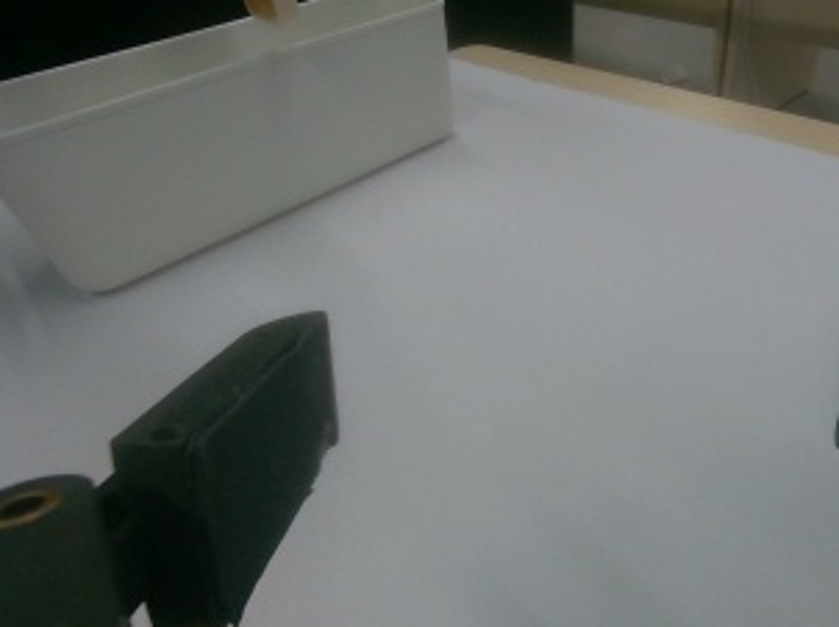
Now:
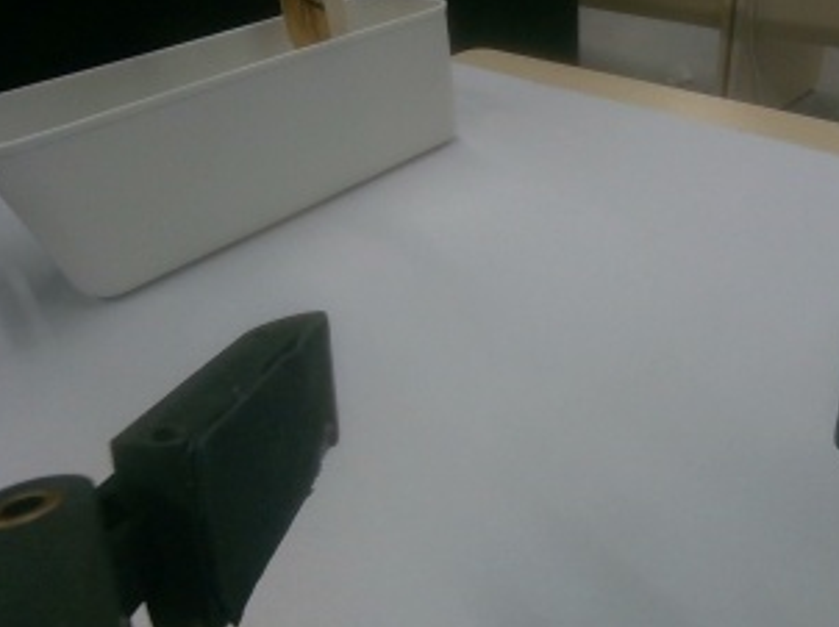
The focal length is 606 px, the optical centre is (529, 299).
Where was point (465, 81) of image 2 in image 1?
[462, 78]
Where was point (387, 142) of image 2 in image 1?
[385, 139]
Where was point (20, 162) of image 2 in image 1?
[14, 154]
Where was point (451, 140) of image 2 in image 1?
[448, 136]
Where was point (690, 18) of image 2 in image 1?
[686, 17]
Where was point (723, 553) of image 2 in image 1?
[723, 553]
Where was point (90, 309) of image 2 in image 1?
[84, 304]
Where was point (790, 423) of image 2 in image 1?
[789, 423]
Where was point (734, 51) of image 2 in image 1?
[730, 50]
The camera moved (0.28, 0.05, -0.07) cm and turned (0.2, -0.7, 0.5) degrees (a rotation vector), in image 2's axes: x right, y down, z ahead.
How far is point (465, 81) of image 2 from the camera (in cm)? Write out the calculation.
In image 1: (462, 78)
Lens distortion: small
Without the rotation = (462, 78) rotated by (-0.2, 0.7, -0.5) degrees = (468, 81)
Parallax in x = 468 - 465 = 3 px, too small to triangulate
Estimated depth ≈ 54.7 cm
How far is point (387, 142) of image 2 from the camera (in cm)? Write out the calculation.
In image 1: (385, 139)
Lens distortion: small
Without the rotation = (385, 139) rotated by (-0.2, 0.7, -0.5) degrees = (392, 143)
Parallax in x = 392 - 387 = 5 px, too small to triangulate
Estimated depth ≈ 40.3 cm
